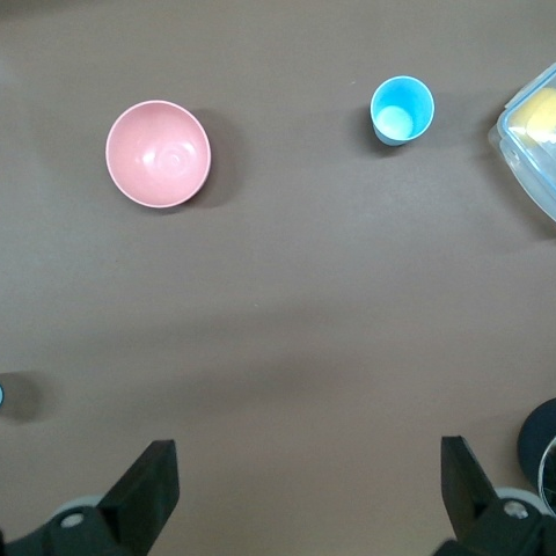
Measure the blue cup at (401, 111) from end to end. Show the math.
Physical size ~ 8.1 cm
Edges: (386, 80), (415, 137)
Size in the image = sqrt((415 - 386)**2 + (137 - 80)**2) = 64 px
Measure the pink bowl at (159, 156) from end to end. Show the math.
Physical size ~ 13.0 cm
Edges: (119, 116), (195, 191)
Size in the image = sqrt((195 - 119)**2 + (191 - 116)**2) = 107 px
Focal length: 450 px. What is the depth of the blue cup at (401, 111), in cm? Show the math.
Distance from the camera = focal length * physical size / size in the image = 450 * 8.1 / 64 = 57.0 cm
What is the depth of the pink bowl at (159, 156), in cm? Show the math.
Distance from the camera = focal length * physical size / size in the image = 450 * 13.0 / 107 = 54.7 cm
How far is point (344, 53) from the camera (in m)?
0.61
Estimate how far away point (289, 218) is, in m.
0.63
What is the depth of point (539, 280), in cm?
63.5
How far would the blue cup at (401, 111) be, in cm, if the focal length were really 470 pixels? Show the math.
Distance from the camera = focal length * physical size / size in the image = 470 * 8.1 / 64 = 59.5 cm
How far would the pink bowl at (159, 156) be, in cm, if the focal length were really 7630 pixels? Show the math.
Distance from the camera = focal length * physical size / size in the image = 7630 * 13.0 / 107 = 927.0 cm
